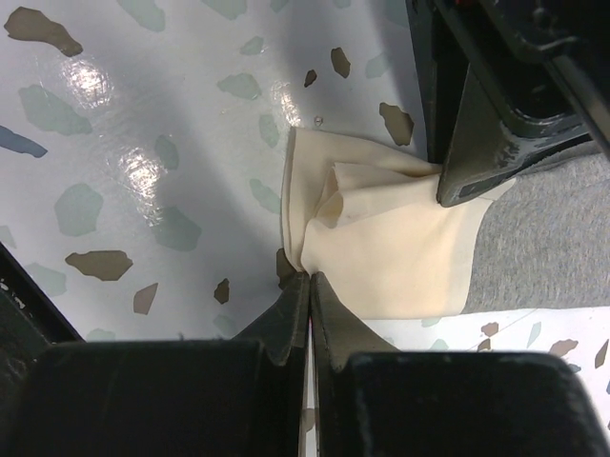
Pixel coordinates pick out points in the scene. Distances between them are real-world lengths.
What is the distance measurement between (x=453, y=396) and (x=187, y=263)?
4.84 inches

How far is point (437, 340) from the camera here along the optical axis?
0.590 ft

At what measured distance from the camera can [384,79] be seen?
0.14 metres

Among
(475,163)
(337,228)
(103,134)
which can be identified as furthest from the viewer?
(337,228)

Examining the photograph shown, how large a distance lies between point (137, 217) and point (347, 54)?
0.09 m

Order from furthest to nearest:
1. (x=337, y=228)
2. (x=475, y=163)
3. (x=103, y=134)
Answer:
(x=337, y=228) > (x=103, y=134) > (x=475, y=163)

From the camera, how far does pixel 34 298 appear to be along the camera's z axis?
0.422 ft

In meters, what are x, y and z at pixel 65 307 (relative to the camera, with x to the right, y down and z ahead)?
(-0.088, 0.026, 0.133)

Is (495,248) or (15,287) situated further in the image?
(495,248)

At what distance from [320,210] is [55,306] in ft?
0.33

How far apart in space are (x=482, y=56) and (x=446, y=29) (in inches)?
1.10

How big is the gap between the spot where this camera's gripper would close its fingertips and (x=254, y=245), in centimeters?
2.5

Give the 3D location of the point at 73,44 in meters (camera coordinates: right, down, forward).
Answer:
(-0.072, -0.058, 0.112)

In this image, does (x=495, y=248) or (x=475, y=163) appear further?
(x=495, y=248)

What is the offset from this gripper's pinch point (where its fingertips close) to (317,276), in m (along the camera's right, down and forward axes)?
(0.003, -0.003, -0.013)

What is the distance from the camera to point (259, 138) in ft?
0.44

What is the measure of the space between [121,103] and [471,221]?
0.445ft

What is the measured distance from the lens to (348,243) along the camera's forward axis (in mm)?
147

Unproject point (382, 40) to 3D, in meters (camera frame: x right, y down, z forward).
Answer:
(0.025, -0.070, 0.134)

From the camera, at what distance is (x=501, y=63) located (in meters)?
0.07

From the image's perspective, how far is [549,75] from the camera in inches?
2.43

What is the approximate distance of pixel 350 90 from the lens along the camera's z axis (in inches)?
5.37

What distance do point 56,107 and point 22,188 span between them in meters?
0.03

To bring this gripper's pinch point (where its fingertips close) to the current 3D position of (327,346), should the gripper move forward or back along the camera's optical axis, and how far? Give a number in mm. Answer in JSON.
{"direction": "back", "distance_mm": 72}

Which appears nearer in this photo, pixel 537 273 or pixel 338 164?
pixel 338 164

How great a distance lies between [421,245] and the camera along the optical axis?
0.492 ft

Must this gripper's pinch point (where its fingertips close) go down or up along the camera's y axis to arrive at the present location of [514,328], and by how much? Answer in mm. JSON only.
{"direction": "down", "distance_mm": 31}
